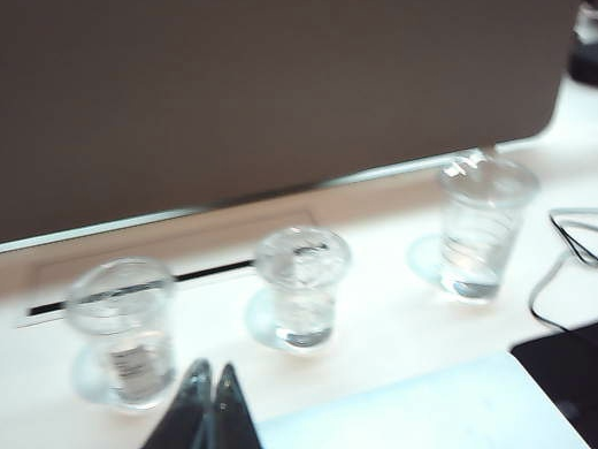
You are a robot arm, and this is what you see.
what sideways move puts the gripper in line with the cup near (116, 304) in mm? Left: 124 mm.
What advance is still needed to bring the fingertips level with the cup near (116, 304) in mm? 279 mm.
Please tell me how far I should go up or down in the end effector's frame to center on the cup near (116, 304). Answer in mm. Down: 242 mm.
